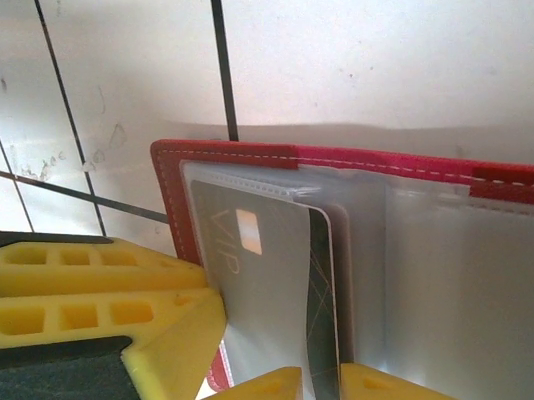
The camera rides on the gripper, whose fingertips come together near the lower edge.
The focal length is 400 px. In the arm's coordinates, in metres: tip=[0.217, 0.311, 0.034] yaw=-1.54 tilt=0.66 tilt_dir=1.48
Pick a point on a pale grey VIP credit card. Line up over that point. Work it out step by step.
Pale grey VIP credit card: at (266, 246)
Spot straight below the gripper: (335, 372)
Gap right in the picture ≈ -0.023 m
Gap up in the picture ≈ 0.027 m
Picture right, in the arm's axes = (cos(yaw), sin(yaw)) = (cos(-1.54), sin(-1.54)) = (0.031, -1.000)
Picture up, in the arm's axes = (-sin(yaw), cos(yaw)) = (1.000, 0.031)
Move = gap right × picture right + gap up × picture up = -0.023 × (0.031, -1.000) + 0.027 × (1.000, 0.031) = (0.026, 0.024) m
New position = tip + move = (0.217, 0.311) + (0.026, 0.024) = (0.243, 0.335) m
Distance to move = √(0.026² + 0.024²) = 0.035 m
Already lined up (within 0.02 m)? 0.035 ≥ 0.02, so no
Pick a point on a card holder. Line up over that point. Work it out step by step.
Card holder: at (484, 280)
Spot straight below the gripper: (335, 372)
Gap right in the picture ≈ 0.028 m
Gap up in the picture ≈ 0.028 m
Picture right, in the arm's axes = (cos(yaw), sin(yaw)) = (cos(-1.54), sin(-1.54)) = (0.031, -1.000)
Picture up, in the arm's axes = (-sin(yaw), cos(yaw)) = (1.000, 0.031)
Move = gap right × picture right + gap up × picture up = 0.028 × (0.031, -1.000) + 0.028 × (1.000, 0.031) = (0.029, -0.027) m
New position = tip + move = (0.217, 0.311) + (0.029, -0.027) = (0.246, 0.284) m
Distance to move = √(0.029² + (-0.027)²) = 0.040 m
Already lined up (within 0.02 m)? 0.040 ≥ 0.02, so no
